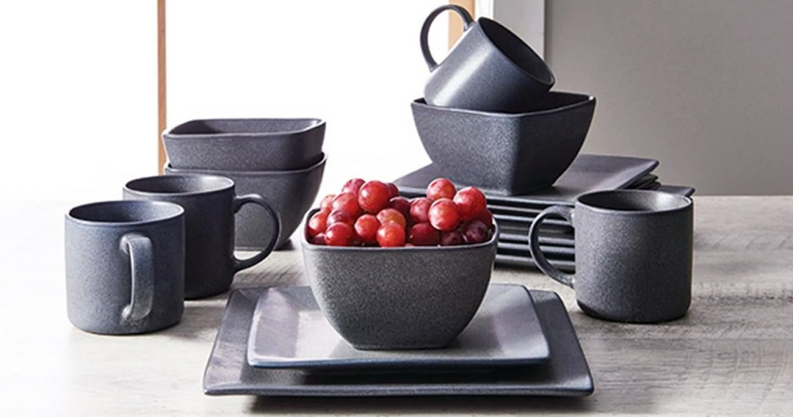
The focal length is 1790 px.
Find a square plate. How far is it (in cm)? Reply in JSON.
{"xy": [342, 385], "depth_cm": 124.0}
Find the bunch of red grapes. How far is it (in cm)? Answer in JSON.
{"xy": [400, 217], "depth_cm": 128.2}
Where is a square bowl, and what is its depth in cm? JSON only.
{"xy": [398, 290], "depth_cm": 126.1}
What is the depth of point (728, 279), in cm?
154.4
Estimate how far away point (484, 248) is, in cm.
127.1
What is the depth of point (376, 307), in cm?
126.5
